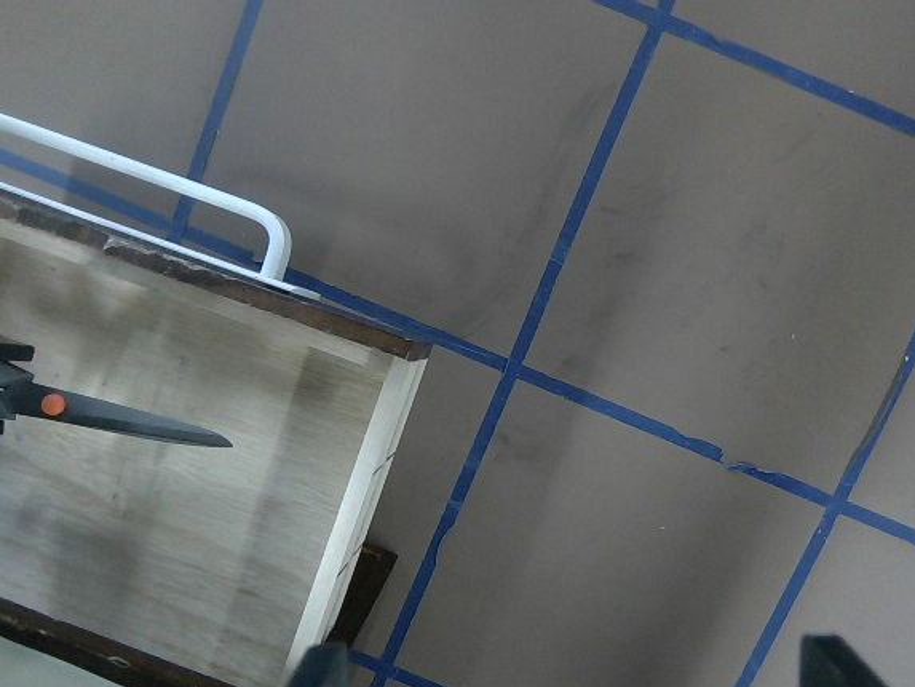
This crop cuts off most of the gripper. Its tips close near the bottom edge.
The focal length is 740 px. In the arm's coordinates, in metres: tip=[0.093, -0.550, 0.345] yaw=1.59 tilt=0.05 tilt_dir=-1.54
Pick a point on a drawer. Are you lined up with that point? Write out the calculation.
Drawer: at (162, 481)
Spot straight below the gripper: (561, 421)
Offset right in the picture ≈ -0.215 m
Offset up in the picture ≈ -0.013 m
Picture right, in the arm's axes = (cos(yaw), sin(yaw)) = (cos(1.59), sin(1.59)) = (-0.019, 1.000)
Picture up, in the arm's axes = (-sin(yaw), cos(yaw)) = (-1.000, -0.019)
Move = offset right × picture right + offset up × picture up = -0.215 × (-0.019, 1.000) + (-0.013) × (-1.000, -0.019) = (0.017, -0.215) m
Target = tip + move = (0.093, -0.550) + (0.017, -0.215) = (0.110, -0.765) m
Length of the move = √(0.017² + (-0.215)²) = 0.216 m
Lined up (within 0.02 m)? 0.216 ≥ 0.02, so no
